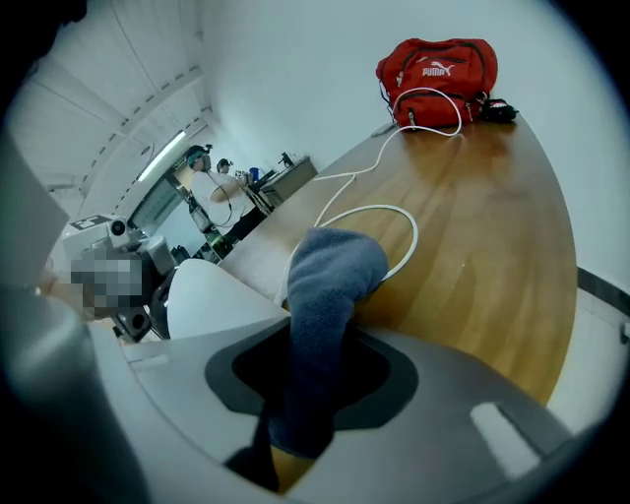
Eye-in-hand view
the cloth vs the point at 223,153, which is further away The point at 223,153.
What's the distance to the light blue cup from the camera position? No light blue cup in view.
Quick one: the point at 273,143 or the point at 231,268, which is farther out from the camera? The point at 273,143.
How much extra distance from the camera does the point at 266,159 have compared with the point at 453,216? Around 1.943 metres.
